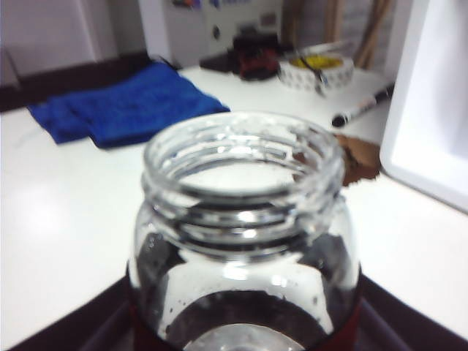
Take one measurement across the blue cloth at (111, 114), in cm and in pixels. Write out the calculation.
Physical size ≈ 20.1 cm
Endpoints: (51, 135), (195, 87)
Size in pixels = sqrt((195 - 51)^2 + (135 - 87)^2) = 152 px
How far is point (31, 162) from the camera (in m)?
0.370
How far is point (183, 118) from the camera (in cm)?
40.0
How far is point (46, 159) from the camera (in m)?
0.374
